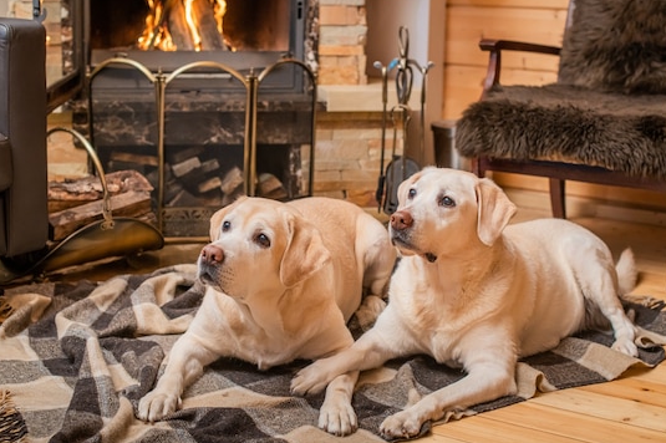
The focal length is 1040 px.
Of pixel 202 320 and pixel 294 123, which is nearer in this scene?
pixel 202 320

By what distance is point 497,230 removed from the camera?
2433 mm

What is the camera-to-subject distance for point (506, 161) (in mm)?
3556

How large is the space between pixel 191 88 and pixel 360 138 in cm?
76

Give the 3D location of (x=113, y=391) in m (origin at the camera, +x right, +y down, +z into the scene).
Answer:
(-0.50, 0.39, 2.38)

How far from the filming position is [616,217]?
14.5 ft

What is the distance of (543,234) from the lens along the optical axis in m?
2.91

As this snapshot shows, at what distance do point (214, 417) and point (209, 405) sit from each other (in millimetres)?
101

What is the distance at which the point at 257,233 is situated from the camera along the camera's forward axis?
2305 mm

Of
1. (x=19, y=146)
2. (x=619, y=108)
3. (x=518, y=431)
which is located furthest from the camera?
(x=619, y=108)

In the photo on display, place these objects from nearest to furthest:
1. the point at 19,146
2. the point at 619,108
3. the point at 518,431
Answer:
the point at 518,431
the point at 19,146
the point at 619,108

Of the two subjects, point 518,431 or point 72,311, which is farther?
point 72,311

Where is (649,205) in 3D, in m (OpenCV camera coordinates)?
(1.32, -0.07, 4.36)

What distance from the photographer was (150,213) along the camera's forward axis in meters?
3.64

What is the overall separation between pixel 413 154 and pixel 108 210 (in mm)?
1602

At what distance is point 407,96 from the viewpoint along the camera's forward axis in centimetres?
409

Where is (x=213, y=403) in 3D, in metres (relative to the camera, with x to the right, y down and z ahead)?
(-0.27, 0.42, 2.37)

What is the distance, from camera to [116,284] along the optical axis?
3136mm

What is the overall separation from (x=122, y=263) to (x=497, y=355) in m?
1.56

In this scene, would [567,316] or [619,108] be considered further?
[619,108]

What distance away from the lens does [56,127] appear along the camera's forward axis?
3.50 metres

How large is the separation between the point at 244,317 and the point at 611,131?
1459mm

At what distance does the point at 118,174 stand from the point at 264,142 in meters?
0.58
